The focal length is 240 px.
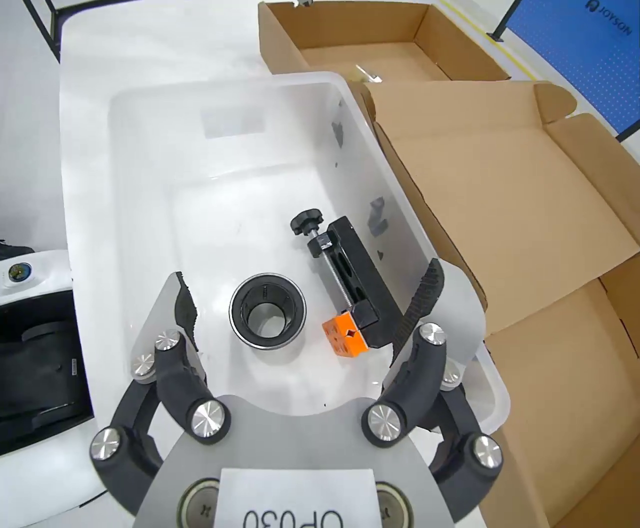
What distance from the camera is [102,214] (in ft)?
0.794

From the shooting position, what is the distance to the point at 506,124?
0.300 m

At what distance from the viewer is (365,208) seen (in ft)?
0.745

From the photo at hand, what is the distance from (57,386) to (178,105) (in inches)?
26.57

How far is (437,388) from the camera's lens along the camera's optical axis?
69 millimetres

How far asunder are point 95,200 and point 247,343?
0.776 ft

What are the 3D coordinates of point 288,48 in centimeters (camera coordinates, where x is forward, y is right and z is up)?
(28.3, -2.3, 25.7)

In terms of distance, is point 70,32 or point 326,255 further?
point 70,32

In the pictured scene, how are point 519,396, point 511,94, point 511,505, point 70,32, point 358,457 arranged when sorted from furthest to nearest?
point 70,32
point 511,94
point 519,396
point 511,505
point 358,457

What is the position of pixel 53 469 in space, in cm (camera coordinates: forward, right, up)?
(39.7, -47.3, -39.4)

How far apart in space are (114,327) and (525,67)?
281.3 cm

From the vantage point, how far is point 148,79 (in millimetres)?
322

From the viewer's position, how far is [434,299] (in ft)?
0.290

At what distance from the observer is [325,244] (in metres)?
0.216

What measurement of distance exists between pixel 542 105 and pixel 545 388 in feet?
1.228

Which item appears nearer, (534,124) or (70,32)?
(534,124)

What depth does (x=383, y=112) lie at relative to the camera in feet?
0.854

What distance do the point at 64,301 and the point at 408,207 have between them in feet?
2.497

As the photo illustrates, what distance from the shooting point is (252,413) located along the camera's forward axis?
0.201ft

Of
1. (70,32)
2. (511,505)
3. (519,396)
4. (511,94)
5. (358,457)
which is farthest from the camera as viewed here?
(70,32)

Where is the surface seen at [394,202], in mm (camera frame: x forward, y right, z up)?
(182, 65, 43)

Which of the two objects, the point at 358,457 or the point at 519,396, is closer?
the point at 358,457

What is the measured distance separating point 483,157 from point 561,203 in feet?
0.336
